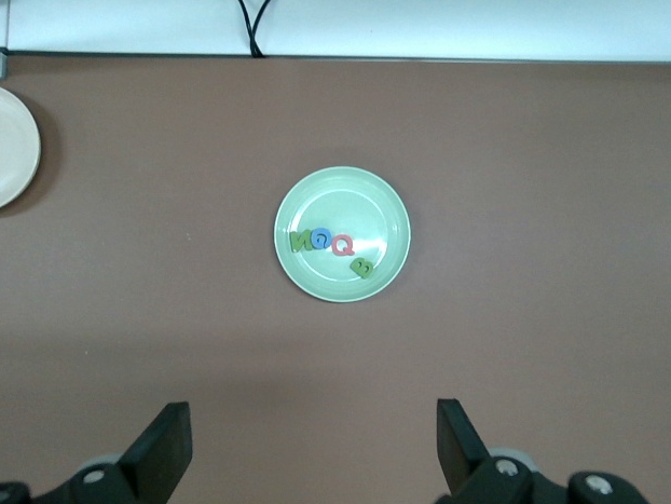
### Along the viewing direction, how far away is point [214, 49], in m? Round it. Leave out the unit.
0.66

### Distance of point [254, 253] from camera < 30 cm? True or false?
false

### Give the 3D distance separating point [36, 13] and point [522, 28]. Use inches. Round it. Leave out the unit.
30

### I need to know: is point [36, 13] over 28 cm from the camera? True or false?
true

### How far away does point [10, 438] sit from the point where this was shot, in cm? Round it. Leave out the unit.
61

